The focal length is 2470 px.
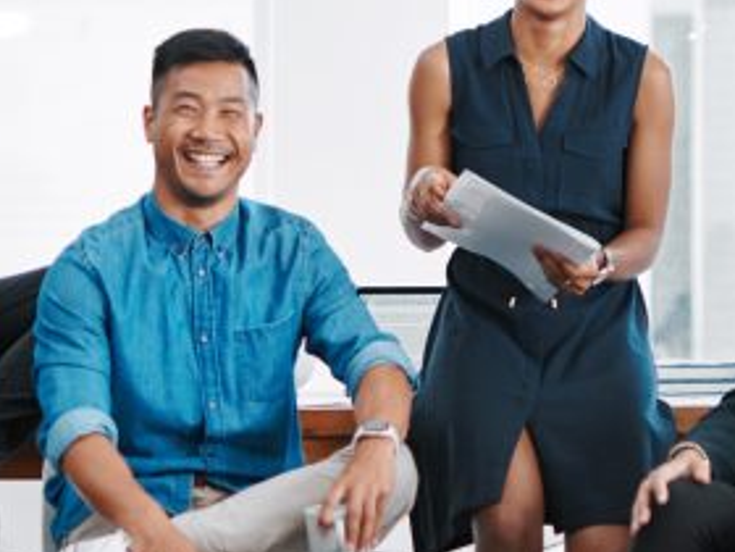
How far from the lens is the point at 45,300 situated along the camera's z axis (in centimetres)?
303

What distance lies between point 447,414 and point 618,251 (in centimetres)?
29

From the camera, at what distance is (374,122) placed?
5.62 m

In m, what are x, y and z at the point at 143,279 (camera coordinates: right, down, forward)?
(-0.27, 0.00, 3.04)

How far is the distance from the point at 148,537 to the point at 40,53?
10.5 ft

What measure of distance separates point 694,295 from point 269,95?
110 centimetres

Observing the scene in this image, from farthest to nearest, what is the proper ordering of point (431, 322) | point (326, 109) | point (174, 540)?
point (326, 109) > point (431, 322) > point (174, 540)

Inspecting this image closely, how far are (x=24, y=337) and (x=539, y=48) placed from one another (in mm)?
758

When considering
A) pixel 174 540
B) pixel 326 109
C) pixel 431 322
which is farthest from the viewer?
pixel 326 109

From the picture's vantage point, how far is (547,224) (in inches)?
112

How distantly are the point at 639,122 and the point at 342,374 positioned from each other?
49 cm

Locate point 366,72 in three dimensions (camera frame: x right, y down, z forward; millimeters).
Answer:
(-3, -464, 5630)

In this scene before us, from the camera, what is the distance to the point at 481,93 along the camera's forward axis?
3.12m

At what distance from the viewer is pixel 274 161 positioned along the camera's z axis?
5.67 meters

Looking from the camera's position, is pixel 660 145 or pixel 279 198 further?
pixel 279 198

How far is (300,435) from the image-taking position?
3.20 m

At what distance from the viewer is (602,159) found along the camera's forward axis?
10.2 ft

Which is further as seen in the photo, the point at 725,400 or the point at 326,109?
the point at 326,109

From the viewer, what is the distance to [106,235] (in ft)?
10.0

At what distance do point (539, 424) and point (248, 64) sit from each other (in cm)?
58

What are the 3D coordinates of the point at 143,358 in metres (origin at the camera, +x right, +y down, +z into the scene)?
(-0.27, 0.10, 3.03)

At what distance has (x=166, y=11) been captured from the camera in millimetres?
5898

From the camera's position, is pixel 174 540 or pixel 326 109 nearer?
pixel 174 540
